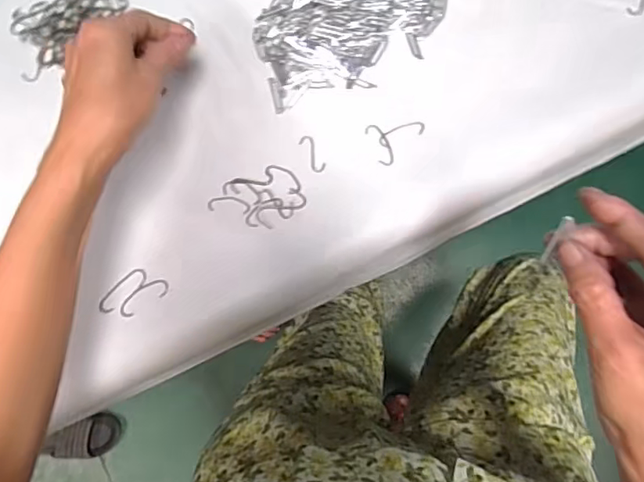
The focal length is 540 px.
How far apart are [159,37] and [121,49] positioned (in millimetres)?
51

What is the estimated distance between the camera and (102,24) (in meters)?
0.33

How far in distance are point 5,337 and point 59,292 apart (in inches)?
1.45

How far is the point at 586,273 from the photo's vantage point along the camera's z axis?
0.809 feet

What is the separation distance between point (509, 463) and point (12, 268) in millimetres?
412

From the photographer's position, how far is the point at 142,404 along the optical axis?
1184 millimetres

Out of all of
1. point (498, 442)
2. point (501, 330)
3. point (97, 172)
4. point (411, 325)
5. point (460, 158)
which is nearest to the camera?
point (97, 172)

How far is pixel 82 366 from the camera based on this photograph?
16.52 inches

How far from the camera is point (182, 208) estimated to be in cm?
42.9

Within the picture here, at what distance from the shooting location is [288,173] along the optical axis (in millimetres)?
431

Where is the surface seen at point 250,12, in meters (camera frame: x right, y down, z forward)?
(-0.061, -0.196, 0.450)

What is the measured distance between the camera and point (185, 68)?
444mm

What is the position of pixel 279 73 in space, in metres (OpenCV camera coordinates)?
(-0.035, -0.139, 0.440)

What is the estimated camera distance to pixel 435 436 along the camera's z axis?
50.4 centimetres

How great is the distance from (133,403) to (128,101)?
1002mm

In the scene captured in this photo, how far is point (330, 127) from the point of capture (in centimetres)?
43.4

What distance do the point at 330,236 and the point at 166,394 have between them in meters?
0.88

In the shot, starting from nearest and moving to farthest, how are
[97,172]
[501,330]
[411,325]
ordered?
[97,172] < [501,330] < [411,325]

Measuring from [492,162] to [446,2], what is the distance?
0.14m

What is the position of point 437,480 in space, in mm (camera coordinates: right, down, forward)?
(86, 176, 402)

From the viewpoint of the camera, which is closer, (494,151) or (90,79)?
(90,79)

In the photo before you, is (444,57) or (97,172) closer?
(97,172)

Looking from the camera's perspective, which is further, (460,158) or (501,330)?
(501,330)
